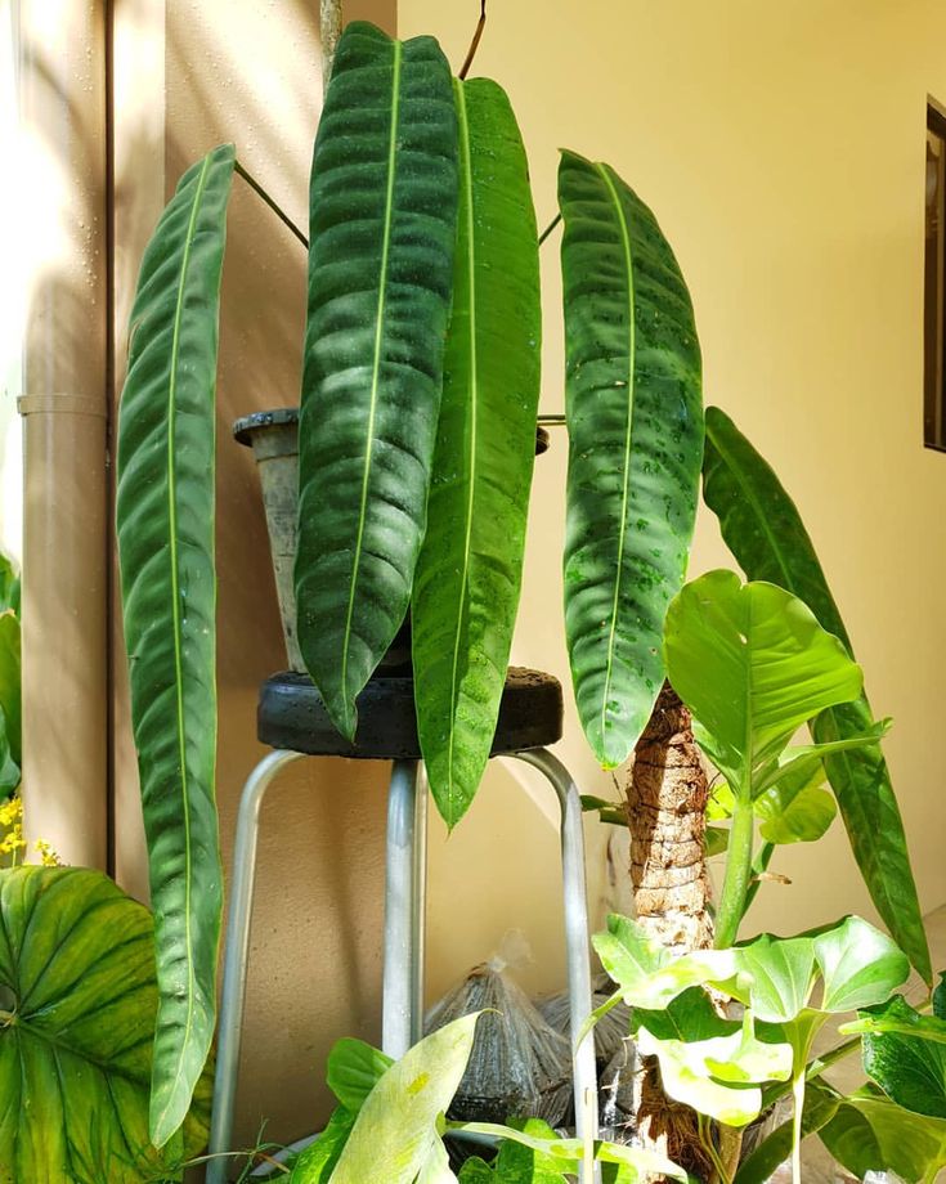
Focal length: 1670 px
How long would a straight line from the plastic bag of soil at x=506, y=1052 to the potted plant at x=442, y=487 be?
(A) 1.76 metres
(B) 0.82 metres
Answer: B
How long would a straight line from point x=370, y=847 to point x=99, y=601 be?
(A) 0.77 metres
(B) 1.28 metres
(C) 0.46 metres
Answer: C
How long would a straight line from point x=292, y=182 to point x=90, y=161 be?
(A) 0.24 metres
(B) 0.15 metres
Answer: A
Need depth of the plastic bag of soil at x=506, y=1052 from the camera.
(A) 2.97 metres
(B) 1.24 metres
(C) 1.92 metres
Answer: C
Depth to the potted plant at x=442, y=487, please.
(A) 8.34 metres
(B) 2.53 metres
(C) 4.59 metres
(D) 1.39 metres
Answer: D
